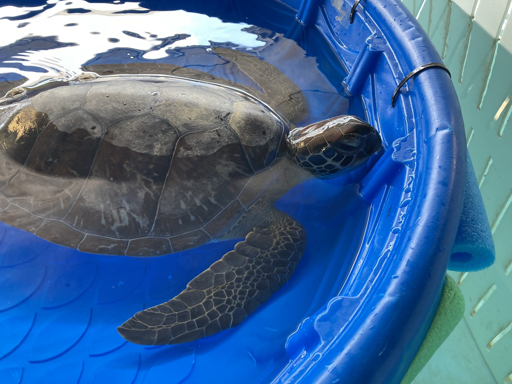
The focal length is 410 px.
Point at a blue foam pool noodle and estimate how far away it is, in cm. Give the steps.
Position in the image: (472, 231)
Opposite edges: (468, 153), (471, 271)
Size in pixels = sqrt((471 - 468)^2 + (271 - 153)^2) = 118 px
True size: about 14.8 cm
Distance = focal length * true size / size in pixels = 410 * 14.8 / 118 = 51.4 cm
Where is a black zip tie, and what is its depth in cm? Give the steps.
Position in the image: (414, 73)
Opposite edges: (391, 97), (440, 62)
Size in pixels = sqrt((440 - 391)^2 + (97 - 62)^2) = 60 px
True size: about 8.8 cm
Distance = focal length * true size / size in pixels = 410 * 8.8 / 60 = 60.1 cm
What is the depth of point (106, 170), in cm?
57.9
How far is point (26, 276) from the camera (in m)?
0.609
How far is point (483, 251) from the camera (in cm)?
50.4
